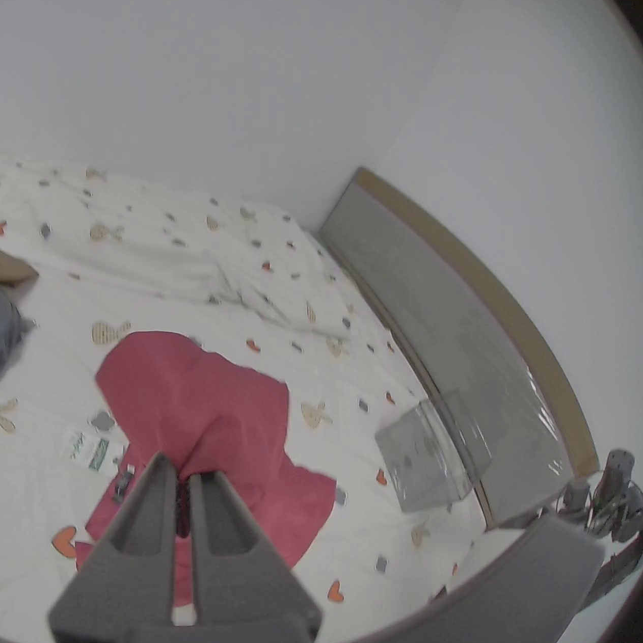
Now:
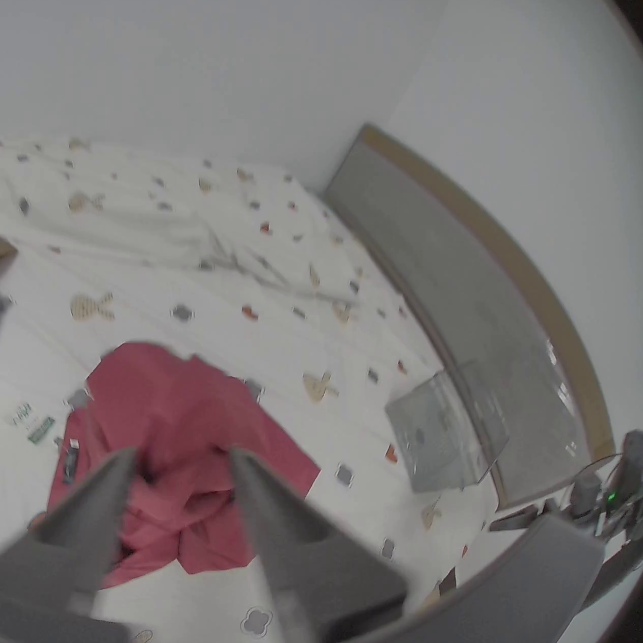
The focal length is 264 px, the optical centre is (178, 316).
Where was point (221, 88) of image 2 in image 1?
[231, 132]
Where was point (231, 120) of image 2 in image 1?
[237, 162]
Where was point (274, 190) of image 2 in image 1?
[274, 229]
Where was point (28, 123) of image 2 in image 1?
[47, 148]
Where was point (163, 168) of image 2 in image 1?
[174, 205]
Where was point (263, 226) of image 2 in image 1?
[265, 264]
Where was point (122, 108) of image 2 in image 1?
[138, 144]
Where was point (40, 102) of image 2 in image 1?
[62, 129]
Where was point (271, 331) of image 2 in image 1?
[272, 363]
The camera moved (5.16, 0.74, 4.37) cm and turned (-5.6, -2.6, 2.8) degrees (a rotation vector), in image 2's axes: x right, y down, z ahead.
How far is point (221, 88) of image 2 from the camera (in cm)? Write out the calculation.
Same point in image 1: (231, 132)
Lens distortion: too large to triangulate
Depth ≈ 71.7 cm
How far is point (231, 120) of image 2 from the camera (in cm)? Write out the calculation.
Same point in image 1: (237, 162)
Lens distortion: too large to triangulate
Depth ≈ 81.2 cm
